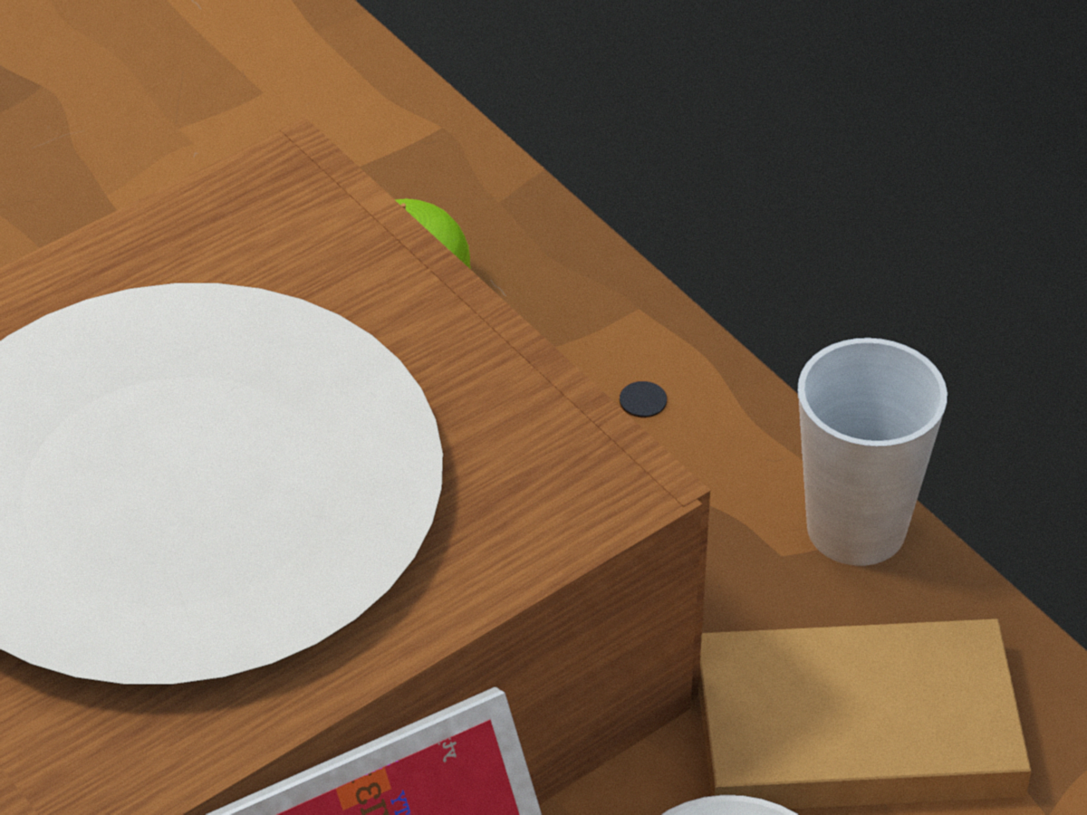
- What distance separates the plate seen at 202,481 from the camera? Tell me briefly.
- 1.3 meters or so.
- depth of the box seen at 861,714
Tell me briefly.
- Depth: 1.4 meters.
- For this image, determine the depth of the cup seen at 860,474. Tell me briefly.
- Approximately 1.4 meters.
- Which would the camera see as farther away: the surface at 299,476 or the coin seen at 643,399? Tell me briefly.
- The coin seen at 643,399 is further.
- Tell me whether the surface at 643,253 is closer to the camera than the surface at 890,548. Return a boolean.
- false
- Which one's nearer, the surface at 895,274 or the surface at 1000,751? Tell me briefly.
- That's the surface at 1000,751.
